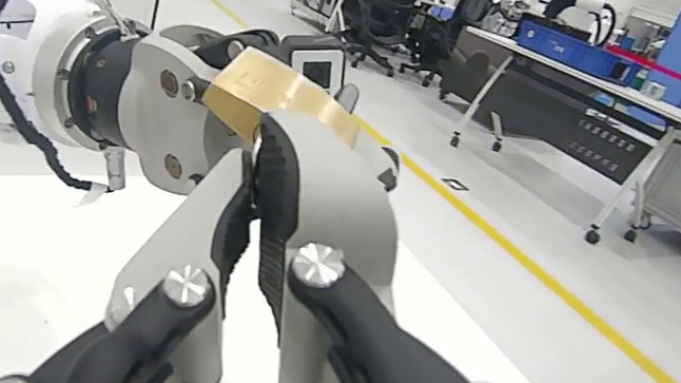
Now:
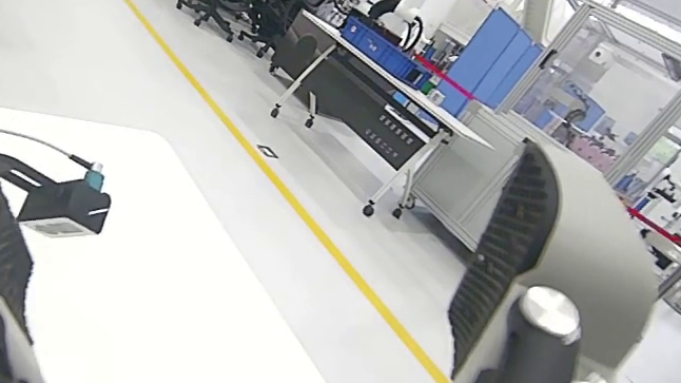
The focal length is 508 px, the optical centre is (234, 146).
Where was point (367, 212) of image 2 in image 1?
[591, 239]
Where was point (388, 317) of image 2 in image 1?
[649, 364]
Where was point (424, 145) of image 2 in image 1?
[651, 149]
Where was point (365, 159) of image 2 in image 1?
[575, 178]
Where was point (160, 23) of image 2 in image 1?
hidden
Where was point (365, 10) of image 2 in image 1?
[539, 11]
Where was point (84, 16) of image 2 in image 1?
hidden
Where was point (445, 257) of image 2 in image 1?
out of view
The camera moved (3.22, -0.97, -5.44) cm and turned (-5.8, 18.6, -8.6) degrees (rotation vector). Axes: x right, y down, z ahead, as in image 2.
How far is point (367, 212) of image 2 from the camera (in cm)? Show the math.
In image 1: (591, 239)
Lens distortion: small
With the camera's turn undone = (591, 239) rotated by (5.8, -18.6, 8.6) degrees = (371, 210)
Parallax in x = 371 - 367 = 4 px, too small to triangulate
Depth ≈ 319.3 cm
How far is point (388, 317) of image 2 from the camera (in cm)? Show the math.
In image 1: (649, 364)
Lens distortion: too large to triangulate
Depth ≈ 233.5 cm
